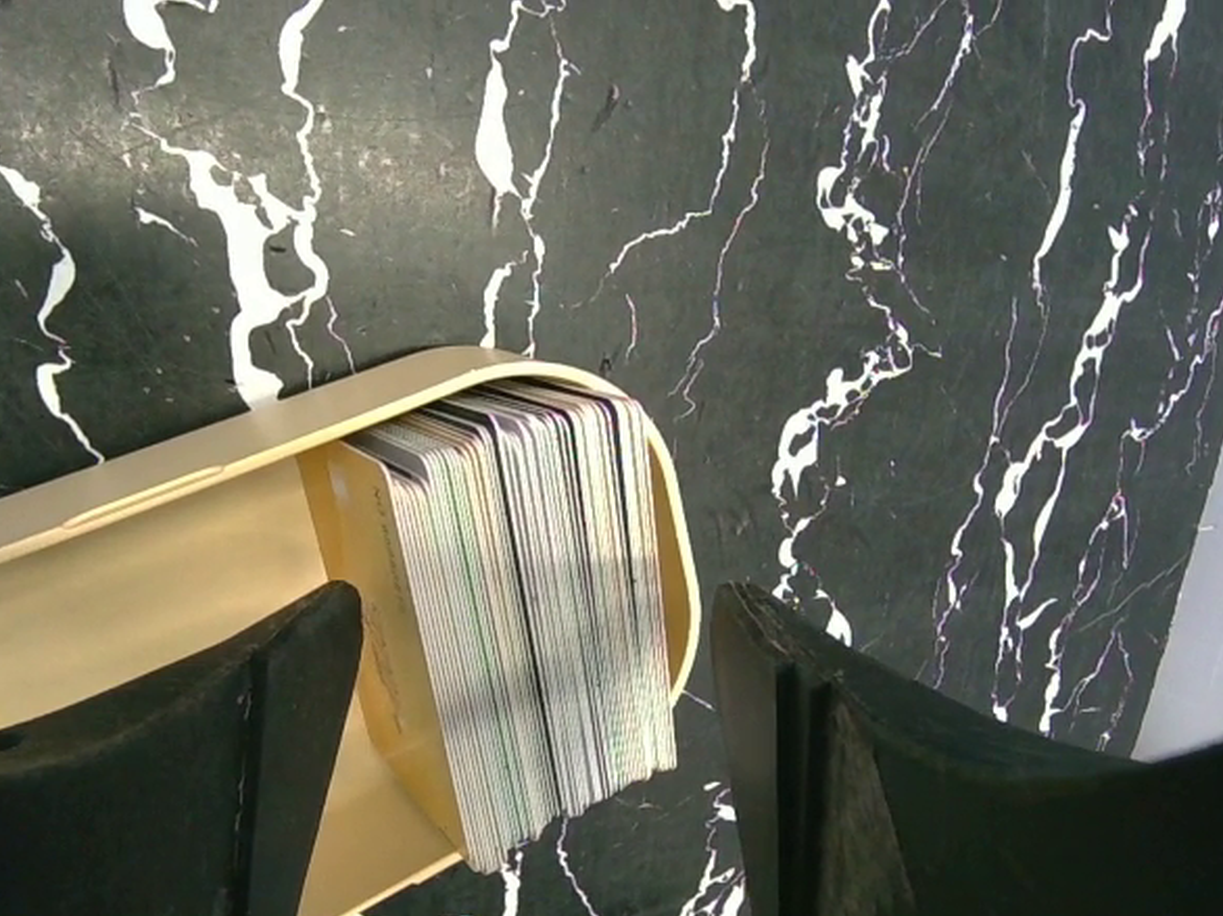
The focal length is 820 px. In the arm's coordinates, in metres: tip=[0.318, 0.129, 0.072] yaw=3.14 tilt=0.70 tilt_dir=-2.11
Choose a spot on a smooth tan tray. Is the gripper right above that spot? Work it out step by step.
Smooth tan tray: pixel (120, 545)
Spot straight below the gripper: (533, 595)
Error right in the image ~ -0.070 m
Error up in the image ~ 0.001 m
Image right, in the arm's axes = (cos(yaw), sin(yaw)) = (cos(3.14), sin(3.14)) = (-1.000, 0.002)
Image up, in the arm's axes = (-sin(yaw), cos(yaw)) = (-0.002, -1.000)
Move = error right * image right + error up * image up = -0.070 * (-1.000, 0.002) + 0.001 * (-0.002, -1.000) = (0.070, -0.001) m
Goal = tip + move = (0.318, 0.129) + (0.070, -0.001) = (0.388, 0.128) m
Length of the move = sqrt(0.070**2 + (-0.001)**2) = 0.070 m
Lined up (within 0.02 m)? 0.070 >= 0.02, so no
